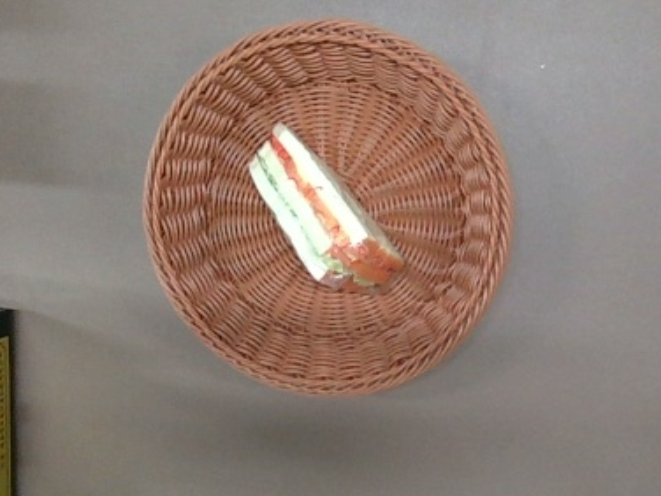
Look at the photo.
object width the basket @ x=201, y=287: 29 centimetres
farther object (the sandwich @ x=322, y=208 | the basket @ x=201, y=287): The basket
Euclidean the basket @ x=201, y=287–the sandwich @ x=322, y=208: 15 centimetres
